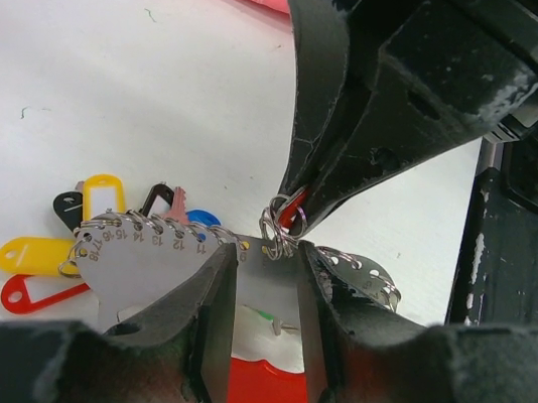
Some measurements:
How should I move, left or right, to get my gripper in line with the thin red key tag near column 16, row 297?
It's left for the thin red key tag near column 16, row 297.
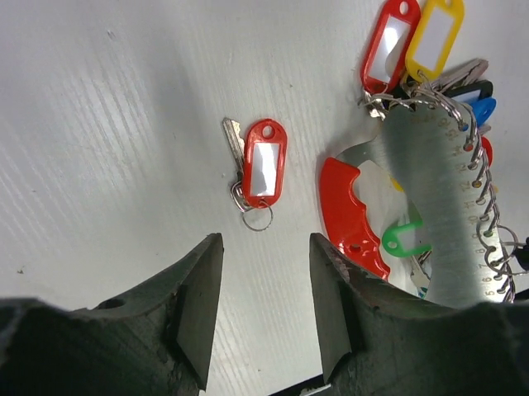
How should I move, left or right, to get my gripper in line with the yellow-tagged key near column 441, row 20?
It's right for the yellow-tagged key near column 441, row 20.
